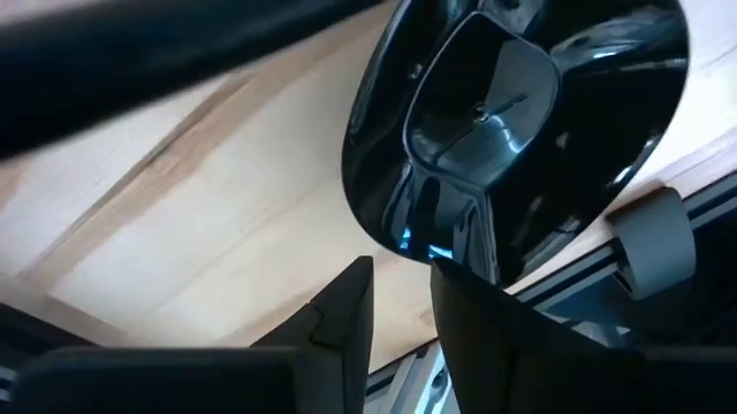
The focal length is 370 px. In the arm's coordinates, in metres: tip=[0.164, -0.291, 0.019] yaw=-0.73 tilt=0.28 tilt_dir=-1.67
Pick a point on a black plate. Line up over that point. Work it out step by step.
Black plate: at (521, 91)
Going straight down, the gripper lands at: (396, 250)
Error right in the picture: about 0.034 m
Error up in the picture: about 0.048 m
Picture right, in the arm's axes = (cos(yaw), sin(yaw)) = (cos(-0.73), sin(-0.73)) = (0.745, -0.667)
Picture up, in the arm's axes = (-sin(yaw), cos(yaw)) = (0.667, 0.745)
Move = error right * picture right + error up * picture up = 0.034 * (0.745, -0.667) + 0.048 * (0.667, 0.745) = (0.057, 0.013) m
Target = tip + move = (0.164, -0.291) + (0.057, 0.013) = (0.221, -0.278) m
Distance to move = sqrt(0.057^2 + 0.013^2) = 0.058 m
Lined up to begin with (within 0.02 m)? 0.058 >= 0.02, so no
